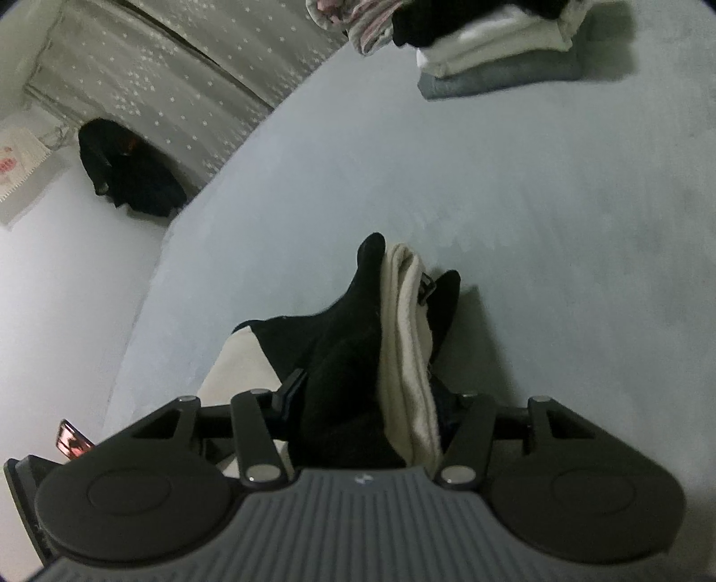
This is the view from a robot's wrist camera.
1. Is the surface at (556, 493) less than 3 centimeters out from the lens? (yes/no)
No
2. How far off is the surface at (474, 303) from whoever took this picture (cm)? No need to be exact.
18 centimeters
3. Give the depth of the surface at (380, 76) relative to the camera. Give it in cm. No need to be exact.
53 centimeters
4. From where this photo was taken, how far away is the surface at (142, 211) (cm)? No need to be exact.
203 centimeters
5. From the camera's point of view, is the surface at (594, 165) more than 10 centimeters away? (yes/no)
Yes
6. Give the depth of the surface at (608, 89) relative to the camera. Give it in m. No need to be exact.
0.17 meters
